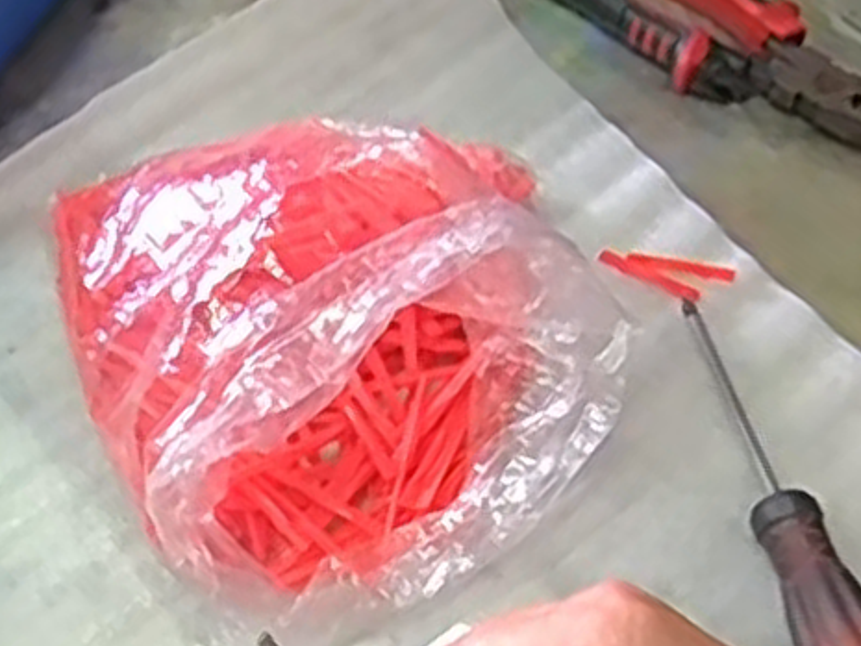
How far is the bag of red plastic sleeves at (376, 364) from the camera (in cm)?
45.4
